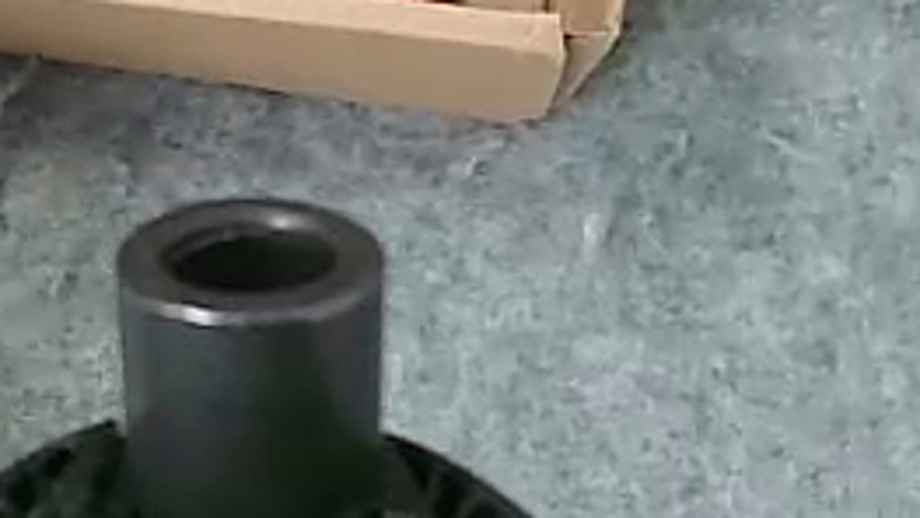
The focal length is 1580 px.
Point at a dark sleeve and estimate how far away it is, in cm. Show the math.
Location: (257, 428)
Edge pixels: (127, 465), (379, 465)
Span in pixels = 379 - 127 = 252 px
True span ~ 2.0 cm
Distance from the camera = focal length * true span / span in pixels = 1580 * 2.0 / 252 = 12.5 cm
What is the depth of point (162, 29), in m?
0.27
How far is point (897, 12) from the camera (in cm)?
31.4
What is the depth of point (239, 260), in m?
0.13
